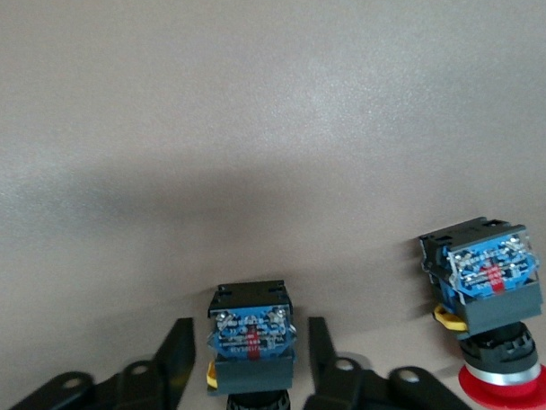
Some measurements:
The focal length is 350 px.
depth at the spot at pixel (447, 223): 16.3 centimetres.
the spot at pixel (529, 115) distance from viewpoint: 15.7 centimetres.
camera-to-red-capped button at pixel (492, 295) distance: 13.7 centimetres.
lens-to-spot at pixel (316, 350) distance: 12.9 centimetres.
the spot at pixel (143, 365) depth estimate: 11.4 centimetres.
